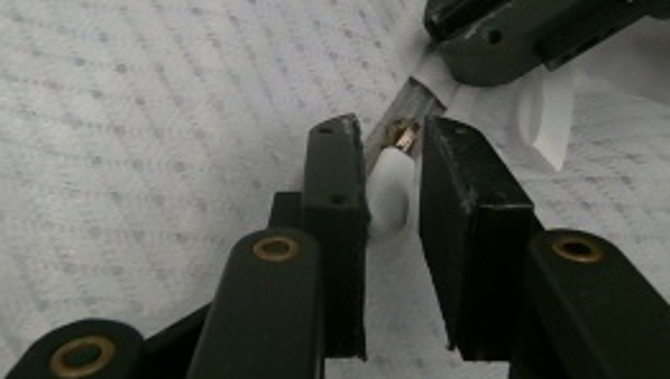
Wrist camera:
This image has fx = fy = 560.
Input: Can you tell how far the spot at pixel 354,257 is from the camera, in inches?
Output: 2.9 in
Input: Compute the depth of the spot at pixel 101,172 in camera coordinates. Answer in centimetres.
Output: 9.8 cm
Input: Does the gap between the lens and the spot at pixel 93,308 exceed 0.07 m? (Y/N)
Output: Y
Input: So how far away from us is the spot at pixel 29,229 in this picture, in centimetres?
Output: 9.2 cm
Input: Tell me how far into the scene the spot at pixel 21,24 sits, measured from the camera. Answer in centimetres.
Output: 10.1 cm
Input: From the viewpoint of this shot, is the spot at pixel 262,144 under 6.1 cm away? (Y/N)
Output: N
